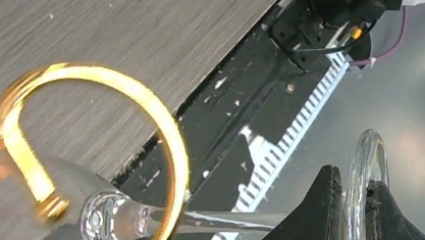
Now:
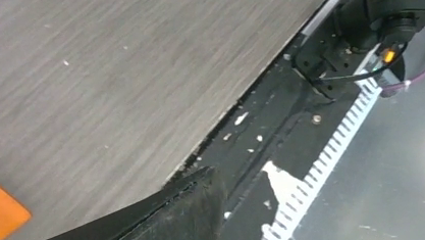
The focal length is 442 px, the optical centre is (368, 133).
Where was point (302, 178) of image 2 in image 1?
[275, 142]
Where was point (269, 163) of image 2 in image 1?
[246, 127]
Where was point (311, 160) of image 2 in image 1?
[284, 127]
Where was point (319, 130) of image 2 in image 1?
[292, 98]
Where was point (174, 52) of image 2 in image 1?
[158, 14]
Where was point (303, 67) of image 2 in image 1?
[279, 38]
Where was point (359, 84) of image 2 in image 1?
[329, 57]
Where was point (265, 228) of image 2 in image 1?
[241, 188]
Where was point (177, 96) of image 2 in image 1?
[161, 57]
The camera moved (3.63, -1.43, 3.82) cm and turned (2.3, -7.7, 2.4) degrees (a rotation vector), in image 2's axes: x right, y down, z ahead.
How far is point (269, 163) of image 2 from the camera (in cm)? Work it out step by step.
Same point in image 1: (246, 127)
Lens distortion: small
Corrected for the turn = (246, 127) rotated by (-2.3, 7.7, -2.4) degrees = (308, 148)
Disparity in x = 308 - 269 = 39 px
Pixels from centre = 308 - 368 = -60 px
Depth = (focal length * move right - pixels from centre * move ahead) / disparity = (442 * 3.63 - (-60) * 3.82) / 39 = (1604.46 - (-229.2)) / 39 = 1833.66 / 39 = 47.0 cm
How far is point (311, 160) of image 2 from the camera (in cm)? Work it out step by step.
Same point in image 1: (284, 127)
Lens distortion: small
Corrected for the turn = (284, 127) rotated by (-2.3, 7.7, -2.4) degrees = (345, 147)
Disparity in x = 345 - 311 = 34 px
Pixels from centre = 345 - 368 = -23 px
Depth = (focal length * move right - pixels from centre * move ahead) / disparity = (442 * 3.63 - (-23) * 3.82) / 34 = (1604.46 - (-87.86)) / 34 = 1692.32 / 34 = 49.8 cm
